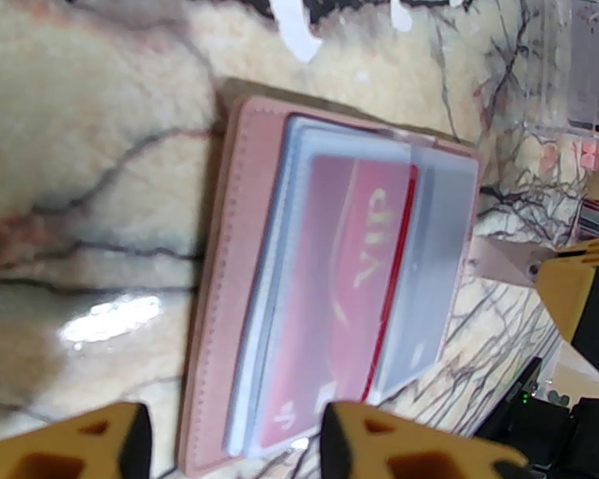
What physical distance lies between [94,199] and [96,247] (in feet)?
0.033

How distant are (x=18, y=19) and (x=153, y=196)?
4.7 cm

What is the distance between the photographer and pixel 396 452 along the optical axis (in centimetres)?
7.5

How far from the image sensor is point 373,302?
0.165 metres

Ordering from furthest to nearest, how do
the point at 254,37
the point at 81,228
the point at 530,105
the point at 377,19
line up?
the point at 530,105 → the point at 377,19 → the point at 254,37 → the point at 81,228

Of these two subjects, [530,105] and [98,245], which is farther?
[530,105]

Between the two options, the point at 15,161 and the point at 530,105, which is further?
the point at 530,105

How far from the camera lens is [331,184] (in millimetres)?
134

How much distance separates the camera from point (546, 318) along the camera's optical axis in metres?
0.518

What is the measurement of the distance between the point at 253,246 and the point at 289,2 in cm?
6.2

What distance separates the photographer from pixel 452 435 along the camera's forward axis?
78 mm

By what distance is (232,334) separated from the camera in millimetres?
128

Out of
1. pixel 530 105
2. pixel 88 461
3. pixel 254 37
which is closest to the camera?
pixel 88 461

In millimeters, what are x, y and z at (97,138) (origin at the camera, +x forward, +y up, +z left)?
(94, 19, 39)

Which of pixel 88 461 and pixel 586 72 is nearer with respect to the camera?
pixel 88 461

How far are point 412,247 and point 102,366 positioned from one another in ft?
0.360

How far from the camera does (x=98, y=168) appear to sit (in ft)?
0.313

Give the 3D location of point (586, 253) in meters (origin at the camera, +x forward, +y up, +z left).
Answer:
(0.212, -0.011, -0.133)

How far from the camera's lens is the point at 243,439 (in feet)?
0.453

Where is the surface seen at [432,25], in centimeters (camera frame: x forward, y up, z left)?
(18.4, 8.0, -5.3)

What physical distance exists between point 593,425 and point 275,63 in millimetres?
442

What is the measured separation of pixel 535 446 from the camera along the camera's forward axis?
41.7 cm
